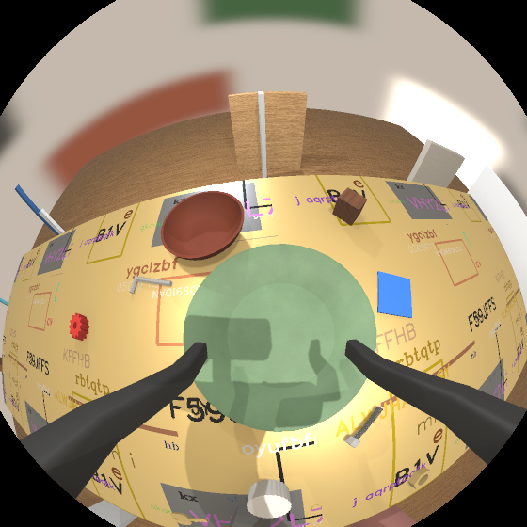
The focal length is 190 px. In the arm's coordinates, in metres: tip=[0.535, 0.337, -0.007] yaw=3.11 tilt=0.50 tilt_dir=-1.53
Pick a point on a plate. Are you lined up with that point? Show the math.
Plate: pixel (279, 337)
Going straight down, the gripper lands at: (275, 355)
Offset right in the picture ≈ 0.003 m
Offset up in the picture ≈ 0.016 m
Picture right, in the arm's axes = (cos(yaw), sin(yaw)) = (cos(3.11), sin(3.11)) = (-1.000, 0.032)
Picture up, in the arm's axes = (-sin(yaw), cos(yaw)) = (-0.032, -1.000)
Move = offset right · picture right + offset up · picture up = 0.003 · (-1.000, 0.032) + 0.016 · (-0.032, -1.000) = (-0.004, -0.016) m
Target = tip + move = (0.535, 0.337) + (-0.004, -0.016) = (0.531, 0.321) m
Distance to move = √((-0.004)² + (-0.016)²) = 0.016 m
Lined up (within 0.02 m)? 0.016 < 0.02, so yes
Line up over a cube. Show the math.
Cube: pixel (349, 206)
Going straight down, the gripper lands at: (275, 355)
Offset right in the picture ≈ 0.094 m
Offset up in the picture ≈ 0.155 m
Picture right, in the arm's axes = (cos(yaw), sin(yaw)) = (cos(3.11), sin(3.11)) = (-1.000, 0.032)
Picture up, in the arm's axes = (-sin(yaw), cos(yaw)) = (-0.032, -1.000)
Move = offset right · picture right + offset up · picture up = 0.094 · (-1.000, 0.032) + 0.155 · (-0.032, -1.000) = (-0.099, -0.152) m
Target = tip + move = (0.535, 0.337) + (-0.099, -0.152) = (0.436, 0.185) m
Distance to move = √((-0.099)² + (-0.152)²) = 0.181 m
Already lined up (within 0.02 m)? 0.181 ≥ 0.02, so no
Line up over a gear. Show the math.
Gear: pixel (81, 327)
Going straight down, the gripper lands at: (275, 355)
Offset right in the picture ≈ -0.244 m
Offset up in the picture ≈ -0.003 m
Picture right, in the arm's axes = (cos(yaw), sin(yaw)) = (cos(3.11), sin(3.11)) = (-1.000, 0.032)
Picture up, in the arm's axes = (-sin(yaw), cos(yaw)) = (-0.032, -1.000)
Move = offset right · picture right + offset up · picture up = -0.244 · (-1.000, 0.032) + (-0.003) · (-0.032, -1.000) = (0.244, -0.005) m
Target = tip + move = (0.535, 0.337) + (0.244, -0.005) = (0.779, 0.332) m
Distance to move = √(0.244² + (-0.005)²) = 0.244 m
Already lined up (within 0.02 m)? 0.244 ≥ 0.02, so no
